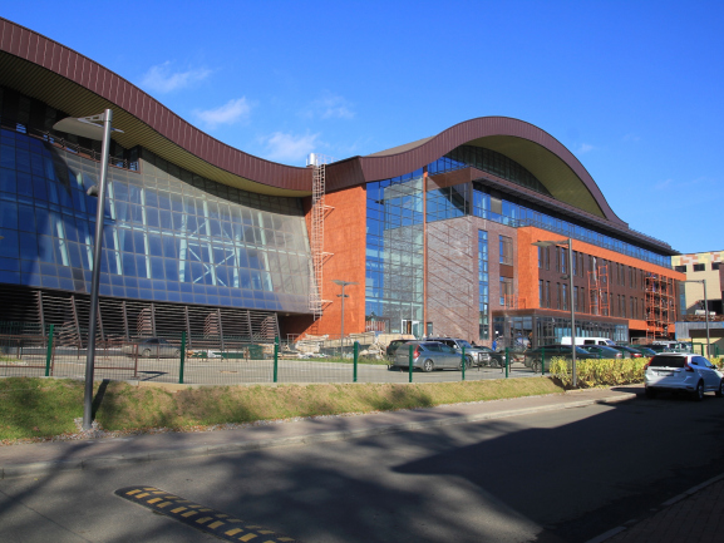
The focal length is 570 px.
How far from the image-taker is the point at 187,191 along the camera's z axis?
4375cm

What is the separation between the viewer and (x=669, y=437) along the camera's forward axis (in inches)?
508

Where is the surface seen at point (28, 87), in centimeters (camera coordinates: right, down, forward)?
(-2091, -1156, 3559)

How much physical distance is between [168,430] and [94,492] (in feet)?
14.2

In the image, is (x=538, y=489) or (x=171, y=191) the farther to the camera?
(x=171, y=191)

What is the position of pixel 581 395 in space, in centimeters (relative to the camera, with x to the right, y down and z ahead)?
(832, 471, 2181)

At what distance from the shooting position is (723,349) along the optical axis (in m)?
50.0

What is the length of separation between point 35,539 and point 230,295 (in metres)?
36.8

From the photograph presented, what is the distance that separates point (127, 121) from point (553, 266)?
38.9 m

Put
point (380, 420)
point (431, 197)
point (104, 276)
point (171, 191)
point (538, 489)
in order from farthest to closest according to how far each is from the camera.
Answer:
point (431, 197)
point (171, 191)
point (104, 276)
point (380, 420)
point (538, 489)

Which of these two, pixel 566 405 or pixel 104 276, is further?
pixel 104 276

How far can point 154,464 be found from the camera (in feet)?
30.1

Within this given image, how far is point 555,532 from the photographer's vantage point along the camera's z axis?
246 inches

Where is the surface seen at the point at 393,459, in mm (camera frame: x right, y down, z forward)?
(548, 3293, 10023)

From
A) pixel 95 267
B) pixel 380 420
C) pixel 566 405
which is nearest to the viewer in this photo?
pixel 95 267

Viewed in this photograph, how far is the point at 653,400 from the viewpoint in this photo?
2108 cm

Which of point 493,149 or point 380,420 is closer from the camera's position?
point 380,420

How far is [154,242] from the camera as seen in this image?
39.4 m

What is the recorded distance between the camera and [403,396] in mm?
17204

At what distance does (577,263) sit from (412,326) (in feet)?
69.8

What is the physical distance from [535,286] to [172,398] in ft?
143

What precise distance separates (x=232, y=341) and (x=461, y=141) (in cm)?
3941

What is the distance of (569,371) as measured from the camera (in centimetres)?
2372
